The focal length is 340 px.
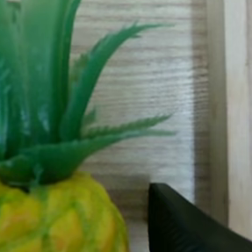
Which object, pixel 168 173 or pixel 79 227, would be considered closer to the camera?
pixel 79 227

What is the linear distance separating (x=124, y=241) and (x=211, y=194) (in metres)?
0.055

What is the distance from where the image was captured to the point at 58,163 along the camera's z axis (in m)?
0.083

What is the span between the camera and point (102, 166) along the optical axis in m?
0.129

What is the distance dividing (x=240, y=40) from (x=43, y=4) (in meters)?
0.073

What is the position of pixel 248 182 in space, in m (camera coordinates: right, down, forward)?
(0.042, 0.019, 0.122)

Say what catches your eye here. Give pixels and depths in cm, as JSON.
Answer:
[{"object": "small yellow pineapple", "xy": [28, 250], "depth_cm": 7.2}]

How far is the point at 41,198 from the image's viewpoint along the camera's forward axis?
8.0 centimetres

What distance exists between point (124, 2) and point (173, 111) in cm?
4.6

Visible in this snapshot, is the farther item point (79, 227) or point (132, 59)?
point (132, 59)

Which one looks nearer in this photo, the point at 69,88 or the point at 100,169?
the point at 69,88

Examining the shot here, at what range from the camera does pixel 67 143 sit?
81 millimetres

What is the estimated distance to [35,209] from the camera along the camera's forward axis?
77 mm

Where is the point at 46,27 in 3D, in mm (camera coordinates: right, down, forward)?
(-19, -24, 80)

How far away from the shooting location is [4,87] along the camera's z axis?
0.080 meters

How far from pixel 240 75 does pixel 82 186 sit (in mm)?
68

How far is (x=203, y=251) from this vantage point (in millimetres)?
74

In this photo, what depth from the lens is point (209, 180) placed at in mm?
135
